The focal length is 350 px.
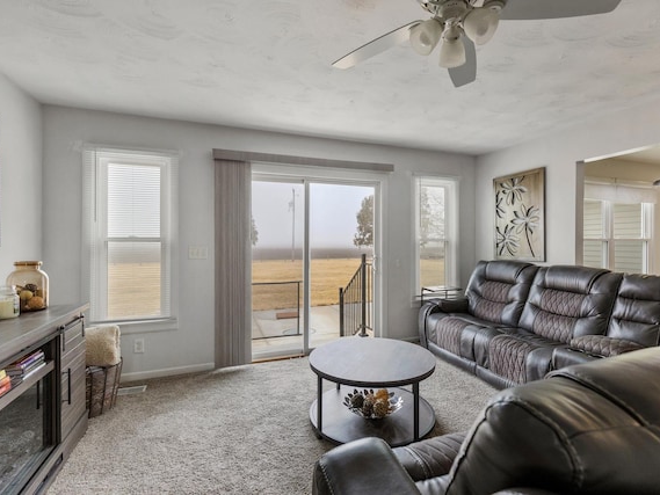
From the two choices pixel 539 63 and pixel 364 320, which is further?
pixel 364 320

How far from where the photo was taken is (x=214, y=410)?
275cm

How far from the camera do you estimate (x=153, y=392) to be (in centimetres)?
311

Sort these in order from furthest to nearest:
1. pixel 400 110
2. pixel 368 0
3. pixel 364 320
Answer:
pixel 364 320, pixel 400 110, pixel 368 0

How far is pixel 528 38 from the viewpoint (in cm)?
200

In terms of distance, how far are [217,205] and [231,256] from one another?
0.54 m

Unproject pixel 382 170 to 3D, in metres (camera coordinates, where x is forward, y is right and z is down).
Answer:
(4.29, 0.64, -0.94)

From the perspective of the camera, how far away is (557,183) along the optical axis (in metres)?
3.71

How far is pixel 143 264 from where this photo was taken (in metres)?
3.48

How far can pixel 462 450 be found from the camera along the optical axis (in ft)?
2.17

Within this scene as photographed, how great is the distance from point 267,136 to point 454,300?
283 cm

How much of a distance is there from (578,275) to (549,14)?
250 cm

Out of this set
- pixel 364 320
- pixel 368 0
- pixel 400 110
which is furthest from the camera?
pixel 364 320

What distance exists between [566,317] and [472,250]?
1928mm

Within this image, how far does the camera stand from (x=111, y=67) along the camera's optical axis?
8.15ft

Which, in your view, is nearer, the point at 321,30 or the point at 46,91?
the point at 321,30

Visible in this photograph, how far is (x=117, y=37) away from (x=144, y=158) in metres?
1.49

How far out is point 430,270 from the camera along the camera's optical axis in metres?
4.71

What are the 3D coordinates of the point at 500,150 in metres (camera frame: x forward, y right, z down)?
(4.48, 2.22, -1.27)

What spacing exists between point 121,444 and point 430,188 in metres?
4.17

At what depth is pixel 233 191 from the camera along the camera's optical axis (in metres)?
3.67

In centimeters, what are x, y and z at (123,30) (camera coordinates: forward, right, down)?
(204, -116, -122)
